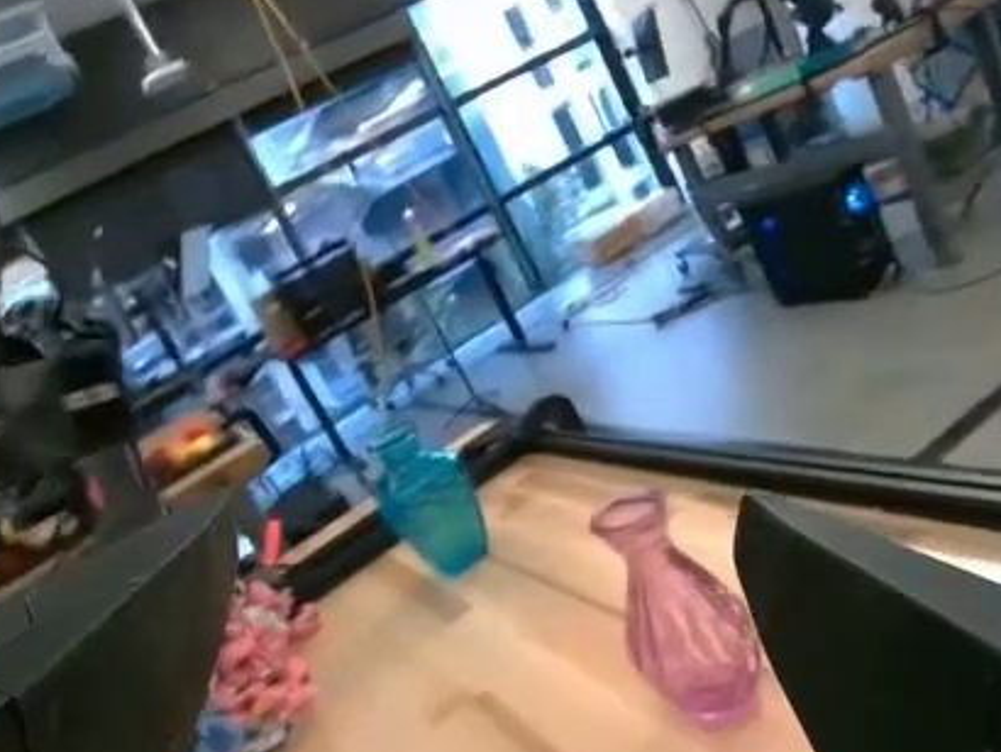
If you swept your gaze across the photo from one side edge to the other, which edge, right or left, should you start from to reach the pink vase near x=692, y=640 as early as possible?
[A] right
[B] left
[A]
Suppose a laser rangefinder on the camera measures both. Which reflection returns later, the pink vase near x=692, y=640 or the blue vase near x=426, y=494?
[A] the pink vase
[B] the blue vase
[B]
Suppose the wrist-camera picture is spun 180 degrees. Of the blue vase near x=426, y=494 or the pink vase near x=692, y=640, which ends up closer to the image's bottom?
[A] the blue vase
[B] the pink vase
[A]
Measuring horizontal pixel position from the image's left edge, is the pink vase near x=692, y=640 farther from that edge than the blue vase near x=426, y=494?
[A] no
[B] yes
[B]
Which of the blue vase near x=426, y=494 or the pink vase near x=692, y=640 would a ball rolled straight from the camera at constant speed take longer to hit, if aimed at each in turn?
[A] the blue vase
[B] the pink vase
[A]
